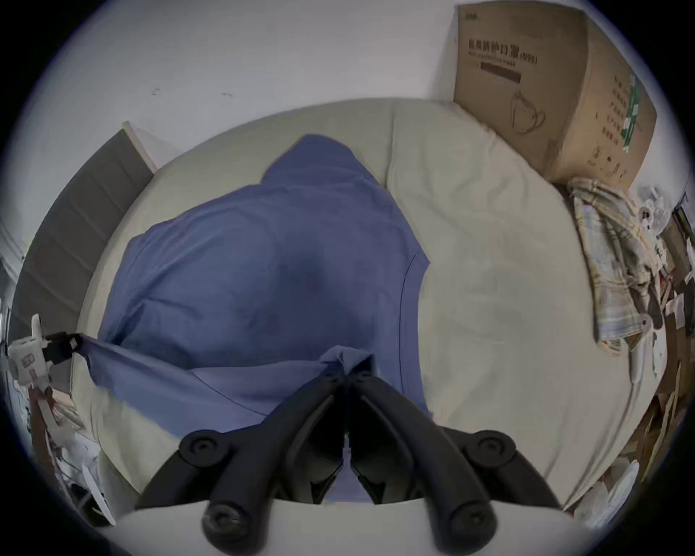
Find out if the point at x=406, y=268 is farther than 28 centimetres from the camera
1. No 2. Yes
1
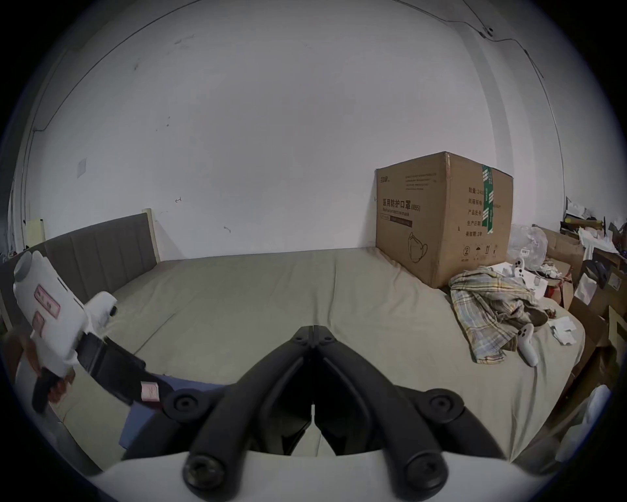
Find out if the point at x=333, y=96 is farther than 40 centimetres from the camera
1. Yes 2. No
1
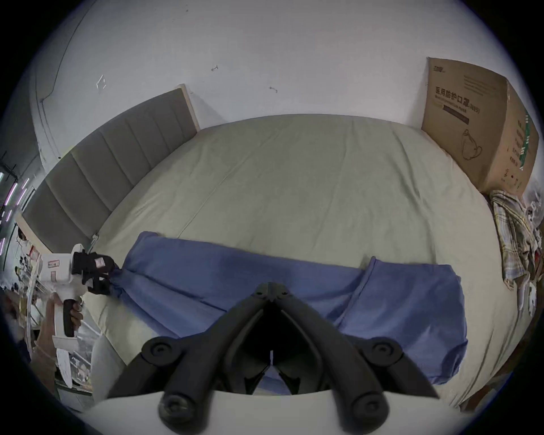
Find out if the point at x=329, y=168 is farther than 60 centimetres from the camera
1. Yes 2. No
2
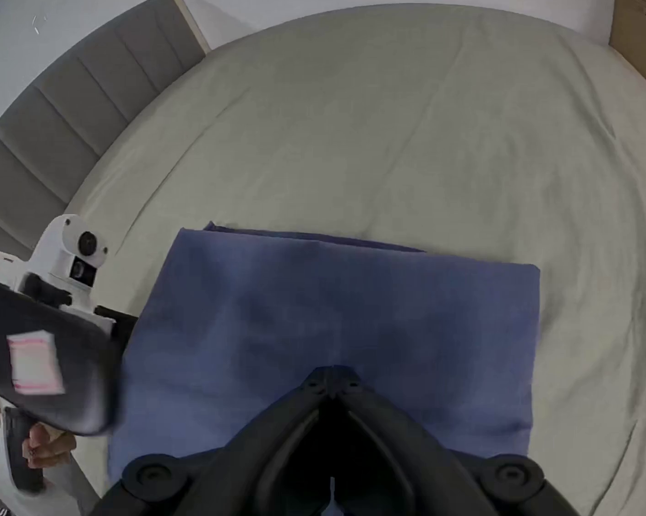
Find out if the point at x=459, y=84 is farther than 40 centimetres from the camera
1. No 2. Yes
1
